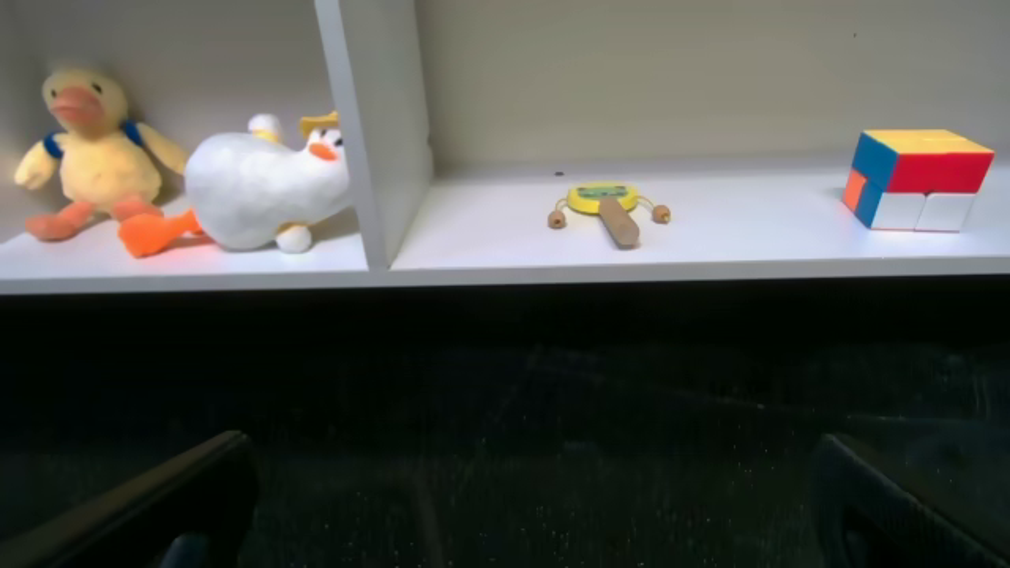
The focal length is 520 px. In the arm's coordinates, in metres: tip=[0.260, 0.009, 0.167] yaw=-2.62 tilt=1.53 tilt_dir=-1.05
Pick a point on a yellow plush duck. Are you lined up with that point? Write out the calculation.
Yellow plush duck: pixel (87, 145)
Going straight down, the gripper lands: below the picture
Offset right in the picture: about -0.320 m
Offset up in the picture: about 0.313 m
Picture right, in the arm's axes = (cos(yaw), sin(yaw)) = (cos(-2.62), sin(-2.62)) = (-0.867, -0.498)
Picture up, in the arm's axes = (-sin(yaw), cos(yaw)) = (0.498, -0.867)
Move = offset right * picture right + offset up * picture up = -0.320 * (-0.867, -0.498) + 0.313 * (0.498, -0.867) = (0.433, -0.112) m
Target = tip + move = (0.260, 0.009) + (0.433, -0.112) = (0.693, -0.103) m
Distance to move = sqrt(0.433^2 + (-0.112)^2) = 0.447 m
Lined up (within 0.02 m)? 0.447 >= 0.02, so no
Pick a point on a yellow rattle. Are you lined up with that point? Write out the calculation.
Yellow rattle: pixel (608, 205)
Going straight down, the gripper lands: below the picture
Offset right in the picture: about 0.064 m
Offset up in the picture: about 0.263 m
Picture right, in the arm's axes = (cos(yaw), sin(yaw)) = (cos(-2.62), sin(-2.62)) = (-0.867, -0.498)
Picture up, in the arm's axes = (-sin(yaw), cos(yaw)) = (0.498, -0.867)
Move = offset right * picture right + offset up * picture up = 0.064 * (-0.867, -0.498) + 0.263 * (0.498, -0.867) = (0.075, -0.260) m
Target = tip + move = (0.260, 0.009) + (0.075, -0.260) = (0.335, -0.251) m
Distance to move = sqrt(0.075^2 + (-0.260)^2) = 0.271 m
Lined up (within 0.02 m)? 0.271 >= 0.02, so no
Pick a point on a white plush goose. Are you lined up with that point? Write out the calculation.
White plush goose: pixel (259, 186)
Going straight down, the gripper lands: below the picture
Offset right in the picture: about -0.155 m
Offset up in the picture: about 0.231 m
Picture right, in the arm's axes = (cos(yaw), sin(yaw)) = (cos(-2.62), sin(-2.62)) = (-0.867, -0.498)
Picture up, in the arm's axes = (-sin(yaw), cos(yaw)) = (0.498, -0.867)
Move = offset right * picture right + offset up * picture up = -0.155 * (-0.867, -0.498) + 0.231 * (0.498, -0.867) = (0.249, -0.123) m
Target = tip + move = (0.260, 0.009) + (0.249, -0.123) = (0.509, -0.114) m
Distance to move = sqrt(0.249^2 + (-0.123)^2) = 0.278 m
Lined up (within 0.02 m)? 0.278 >= 0.02, so no
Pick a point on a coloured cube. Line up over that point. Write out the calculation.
Coloured cube: pixel (919, 179)
Going straight down, the gripper lands: below the picture
Offset right in the picture: about 0.244 m
Offset up in the picture: about 0.232 m
Picture right, in the arm's axes = (cos(yaw), sin(yaw)) = (cos(-2.62), sin(-2.62)) = (-0.867, -0.498)
Picture up, in the arm's axes = (-sin(yaw), cos(yaw)) = (0.498, -0.867)
Move = offset right * picture right + offset up * picture up = 0.244 * (-0.867, -0.498) + 0.232 * (0.498, -0.867) = (-0.096, -0.323) m
Target = tip + move = (0.260, 0.009) + (-0.096, -0.323) = (0.164, -0.314) m
Distance to move = sqrt((-0.096)^2 + (-0.323)^2) = 0.337 m
Lined up to begin with (within 0.02 m)? 0.337 >= 0.02, so no
